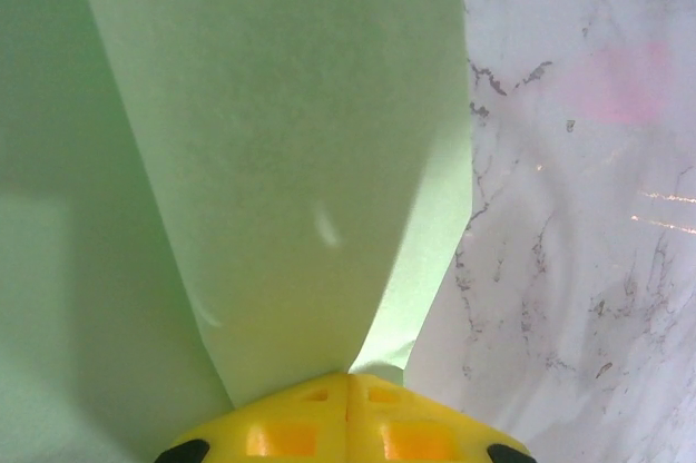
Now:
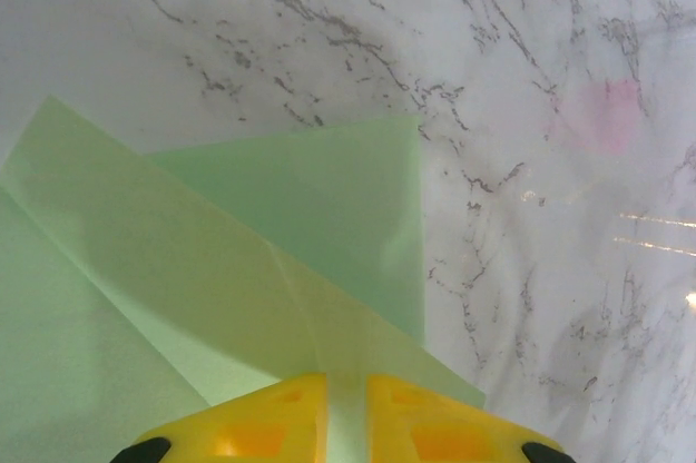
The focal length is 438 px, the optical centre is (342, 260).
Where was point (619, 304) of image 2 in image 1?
[646, 278]
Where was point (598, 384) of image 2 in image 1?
[612, 371]
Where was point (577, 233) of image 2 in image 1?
[609, 179]
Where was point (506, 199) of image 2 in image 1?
[523, 111]
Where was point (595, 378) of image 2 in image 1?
[609, 364]
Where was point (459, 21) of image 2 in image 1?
out of view
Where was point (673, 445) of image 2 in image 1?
[679, 442]
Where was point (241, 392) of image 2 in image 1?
moved
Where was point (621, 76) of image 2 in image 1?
out of view
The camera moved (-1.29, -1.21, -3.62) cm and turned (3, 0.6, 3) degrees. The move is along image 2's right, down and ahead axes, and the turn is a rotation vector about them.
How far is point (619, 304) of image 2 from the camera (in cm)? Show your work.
In image 1: (646, 278)
Lens distortion: small
With the camera's turn undone = (646, 278) rotated by (-3, -0.6, -3) degrees = (641, 285)
Shift in x = 641 - 619 = 22 px
Pixels from centre = 641 - 342 = 299 px
Depth = (focal length * move right - pixels from centre * move ahead) / shift = (438 * (-1.29) - 299 * (-3.62)) / 22 = (-565.02 - (-1082.38)) / 22 = 517.36 / 22 = 23.5 cm
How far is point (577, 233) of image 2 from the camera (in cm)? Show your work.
In image 1: (609, 179)
Lens distortion: small
With the camera's turn undone = (609, 179) rotated by (-3, -0.6, -3) degrees = (596, 189)
Shift in y = 189 - 233 = -44 px
Pixels from centre = 189 - 260 = -71 px
Depth = (focal length * move down - pixels from centre * move ahead) / shift = (438 * (-1.21) - (-71) * (-3.62)) / (-44) = (-529.98 - 257.02) / (-44) = -787 / (-44) = 17.9 cm
